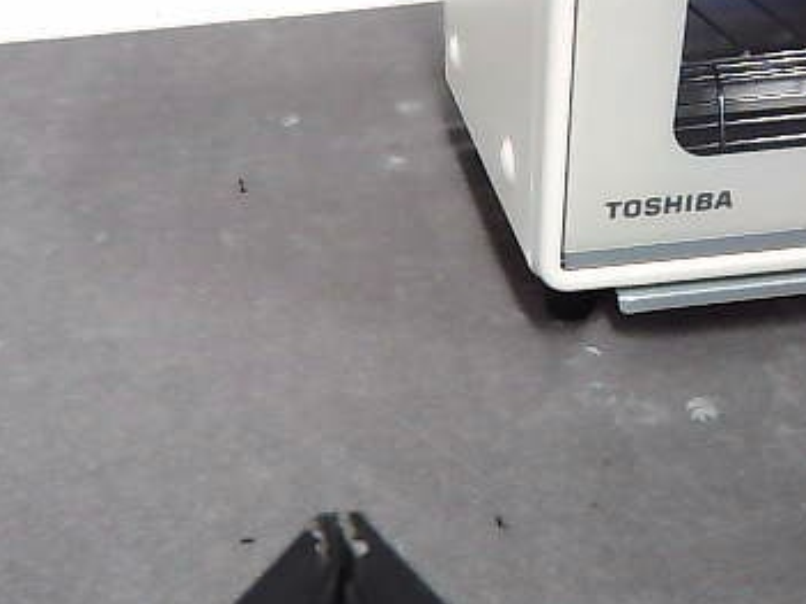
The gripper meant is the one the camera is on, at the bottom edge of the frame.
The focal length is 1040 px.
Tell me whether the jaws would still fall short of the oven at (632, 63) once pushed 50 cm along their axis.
no
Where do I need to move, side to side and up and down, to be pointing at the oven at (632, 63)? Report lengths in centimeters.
right 8.6, up 3.9
